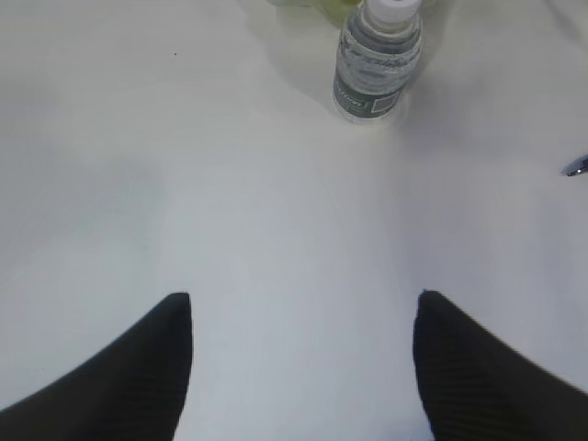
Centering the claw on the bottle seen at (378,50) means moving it 5.1 cm right and 6.1 cm up.
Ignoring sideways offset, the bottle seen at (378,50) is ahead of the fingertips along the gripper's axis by 21.0 cm.
